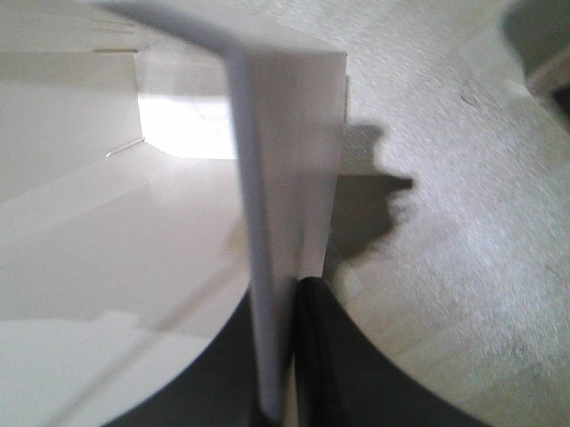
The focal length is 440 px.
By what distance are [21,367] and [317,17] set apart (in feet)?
2.003

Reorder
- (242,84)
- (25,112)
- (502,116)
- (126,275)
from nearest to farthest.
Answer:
(242,84), (126,275), (25,112), (502,116)

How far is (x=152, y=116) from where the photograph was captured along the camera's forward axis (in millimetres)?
669

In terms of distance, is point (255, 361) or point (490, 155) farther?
point (490, 155)

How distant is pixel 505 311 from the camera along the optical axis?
0.713 m

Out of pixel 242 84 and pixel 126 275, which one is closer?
pixel 242 84

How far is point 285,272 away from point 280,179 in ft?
0.081

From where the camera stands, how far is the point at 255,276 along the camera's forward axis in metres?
0.086

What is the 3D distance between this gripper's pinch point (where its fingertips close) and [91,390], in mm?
166

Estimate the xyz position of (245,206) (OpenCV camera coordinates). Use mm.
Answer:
(-7, 1, 75)

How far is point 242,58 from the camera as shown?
0.206 feet

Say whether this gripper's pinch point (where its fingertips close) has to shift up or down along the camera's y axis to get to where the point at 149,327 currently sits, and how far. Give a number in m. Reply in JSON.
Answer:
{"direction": "down", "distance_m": 0.042}

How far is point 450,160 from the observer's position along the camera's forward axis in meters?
0.695

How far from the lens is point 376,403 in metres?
0.063

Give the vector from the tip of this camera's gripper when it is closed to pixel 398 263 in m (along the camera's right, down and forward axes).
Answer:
(0.184, 0.077, 0.606)

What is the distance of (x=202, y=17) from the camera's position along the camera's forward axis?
0.223 feet

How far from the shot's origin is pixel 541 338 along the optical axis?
706 mm

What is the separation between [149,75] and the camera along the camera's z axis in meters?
0.633

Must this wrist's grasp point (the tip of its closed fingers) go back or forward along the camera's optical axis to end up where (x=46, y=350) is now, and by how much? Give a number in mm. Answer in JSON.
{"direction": "forward", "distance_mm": 106}

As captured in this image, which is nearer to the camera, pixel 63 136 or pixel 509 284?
pixel 63 136

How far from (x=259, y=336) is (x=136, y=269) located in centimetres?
24.2

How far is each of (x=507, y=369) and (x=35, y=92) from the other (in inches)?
30.15

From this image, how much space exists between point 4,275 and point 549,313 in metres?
0.732

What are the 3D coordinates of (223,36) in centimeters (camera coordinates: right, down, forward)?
(-0.9, -2.4, 6.4)

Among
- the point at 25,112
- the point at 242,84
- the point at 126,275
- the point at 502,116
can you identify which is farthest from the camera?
the point at 502,116

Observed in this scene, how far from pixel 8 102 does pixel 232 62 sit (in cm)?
39.7

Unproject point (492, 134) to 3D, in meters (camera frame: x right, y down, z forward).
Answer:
(0.314, -0.098, 0.681)
